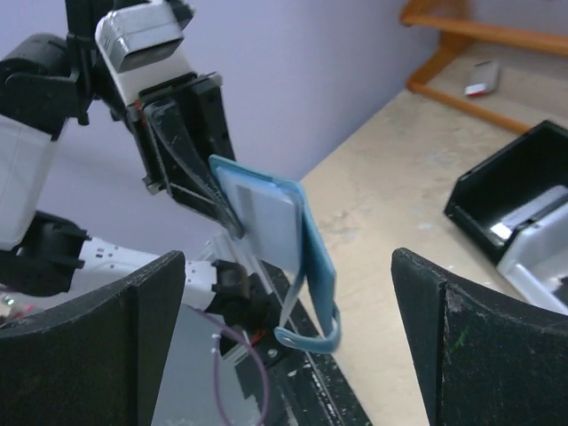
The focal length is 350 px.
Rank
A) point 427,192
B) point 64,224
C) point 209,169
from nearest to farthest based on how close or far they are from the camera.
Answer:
point 209,169 < point 64,224 < point 427,192

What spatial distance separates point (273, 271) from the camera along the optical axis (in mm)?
718

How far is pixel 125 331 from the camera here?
3.74 inches

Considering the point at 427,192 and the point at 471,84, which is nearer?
the point at 427,192

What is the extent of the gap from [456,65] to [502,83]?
0.130 m

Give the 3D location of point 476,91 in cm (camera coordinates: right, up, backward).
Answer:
(35.1, 23.7, -65.0)

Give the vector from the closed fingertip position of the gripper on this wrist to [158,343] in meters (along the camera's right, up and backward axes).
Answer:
(-0.044, -0.027, 0.031)

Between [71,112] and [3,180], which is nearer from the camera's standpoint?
[71,112]

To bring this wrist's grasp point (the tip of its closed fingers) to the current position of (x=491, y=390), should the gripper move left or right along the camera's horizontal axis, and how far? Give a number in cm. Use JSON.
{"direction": "right", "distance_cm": 4.5}

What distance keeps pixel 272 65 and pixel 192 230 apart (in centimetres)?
41.9

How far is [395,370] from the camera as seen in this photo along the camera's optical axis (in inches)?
18.85

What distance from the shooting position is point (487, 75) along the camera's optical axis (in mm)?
653

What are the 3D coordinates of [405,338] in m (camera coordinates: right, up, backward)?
(0.164, -0.173, -0.495)

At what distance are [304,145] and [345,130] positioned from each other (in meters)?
0.107

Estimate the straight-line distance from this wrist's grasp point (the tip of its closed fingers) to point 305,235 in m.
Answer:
0.071

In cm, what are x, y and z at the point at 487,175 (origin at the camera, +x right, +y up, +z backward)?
(29.0, 6.2, -50.7)

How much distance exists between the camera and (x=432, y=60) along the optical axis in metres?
0.750

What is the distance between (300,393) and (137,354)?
493mm

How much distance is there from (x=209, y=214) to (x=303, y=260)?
0.358 ft

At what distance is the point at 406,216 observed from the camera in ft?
1.985

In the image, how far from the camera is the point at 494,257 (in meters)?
0.453

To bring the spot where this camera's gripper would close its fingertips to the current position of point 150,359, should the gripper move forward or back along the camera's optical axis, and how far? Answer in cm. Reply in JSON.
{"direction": "back", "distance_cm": 3.8}

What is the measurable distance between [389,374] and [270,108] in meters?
0.540

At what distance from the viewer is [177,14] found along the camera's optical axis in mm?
224

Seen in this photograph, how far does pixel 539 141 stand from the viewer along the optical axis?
493 millimetres

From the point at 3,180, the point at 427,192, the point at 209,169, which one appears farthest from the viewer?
the point at 427,192

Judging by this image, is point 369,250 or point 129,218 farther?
point 129,218
